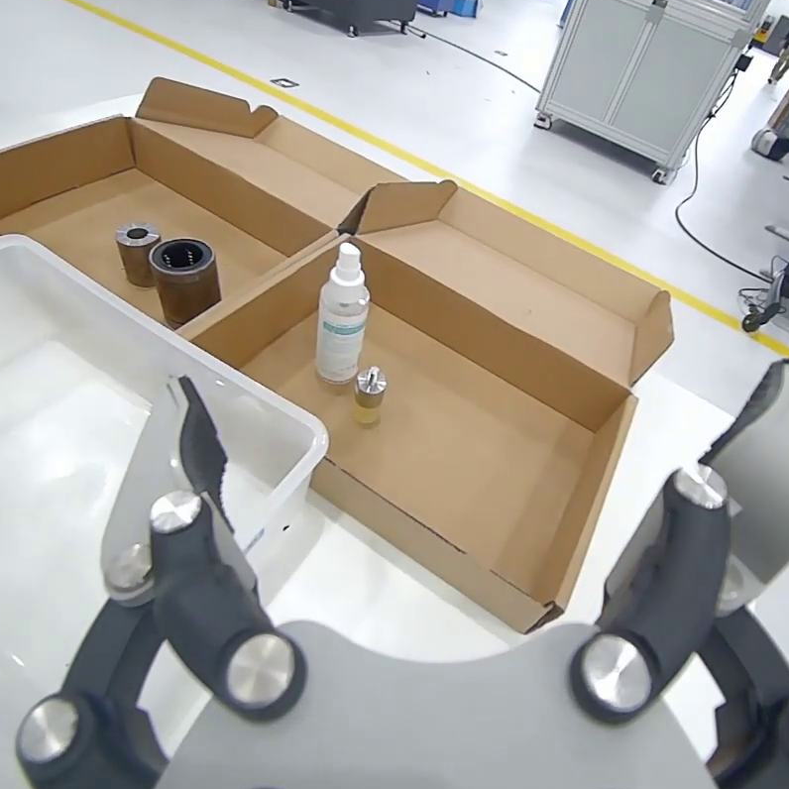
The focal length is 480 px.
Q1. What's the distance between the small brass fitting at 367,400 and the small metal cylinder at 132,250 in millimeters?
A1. 262

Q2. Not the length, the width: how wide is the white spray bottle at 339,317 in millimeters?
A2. 40

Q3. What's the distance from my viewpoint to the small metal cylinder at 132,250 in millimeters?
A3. 428

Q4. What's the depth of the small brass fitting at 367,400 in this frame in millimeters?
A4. 395

